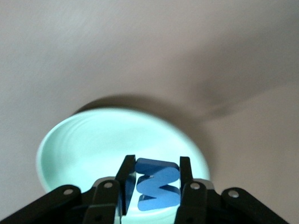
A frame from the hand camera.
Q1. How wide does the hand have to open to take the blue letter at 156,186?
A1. Something like 2.5 cm.

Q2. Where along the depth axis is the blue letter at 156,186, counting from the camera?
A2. The blue letter at 156,186 sits about 14.6 cm away.

